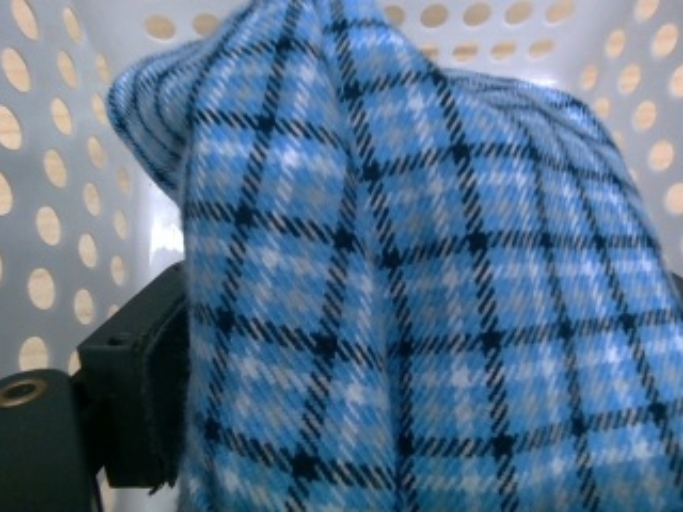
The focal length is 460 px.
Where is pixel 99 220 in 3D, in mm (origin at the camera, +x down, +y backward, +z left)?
(-9, -123, 62)

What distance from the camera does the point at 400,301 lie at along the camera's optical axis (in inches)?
1.88

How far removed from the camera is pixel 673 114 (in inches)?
4.90

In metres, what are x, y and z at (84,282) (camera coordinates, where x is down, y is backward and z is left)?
(0.006, -0.113, 0.061)

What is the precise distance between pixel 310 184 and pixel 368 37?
0.058 feet

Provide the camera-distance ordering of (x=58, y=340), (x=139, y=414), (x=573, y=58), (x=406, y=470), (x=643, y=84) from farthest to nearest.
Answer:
1. (x=573, y=58)
2. (x=643, y=84)
3. (x=58, y=340)
4. (x=139, y=414)
5. (x=406, y=470)

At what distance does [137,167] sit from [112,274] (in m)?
0.04

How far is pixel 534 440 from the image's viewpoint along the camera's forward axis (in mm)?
45

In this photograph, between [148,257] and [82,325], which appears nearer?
[82,325]

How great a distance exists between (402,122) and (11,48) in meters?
0.09

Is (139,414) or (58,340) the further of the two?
(58,340)

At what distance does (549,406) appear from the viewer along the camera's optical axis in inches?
1.79

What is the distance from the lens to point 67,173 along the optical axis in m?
0.11

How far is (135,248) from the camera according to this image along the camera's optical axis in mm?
142

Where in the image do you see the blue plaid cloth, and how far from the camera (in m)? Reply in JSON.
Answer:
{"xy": [430, 289], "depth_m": 0.047}

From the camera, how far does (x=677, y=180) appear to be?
0.12 meters

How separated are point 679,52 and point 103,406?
0.16 m

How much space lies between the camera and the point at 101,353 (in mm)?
64
